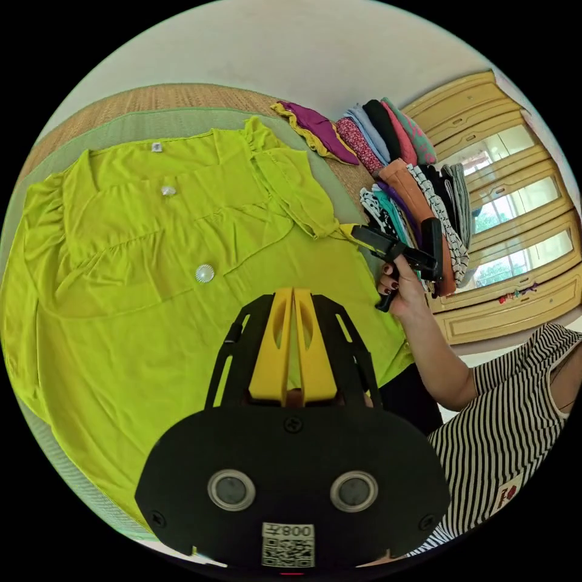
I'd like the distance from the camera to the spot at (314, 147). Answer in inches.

17.8

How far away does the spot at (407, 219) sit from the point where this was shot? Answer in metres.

0.461

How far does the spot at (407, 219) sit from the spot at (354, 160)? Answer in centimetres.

42.6

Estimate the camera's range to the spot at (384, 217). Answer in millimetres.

520

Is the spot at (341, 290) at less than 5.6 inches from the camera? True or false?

False

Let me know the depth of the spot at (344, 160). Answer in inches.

22.2

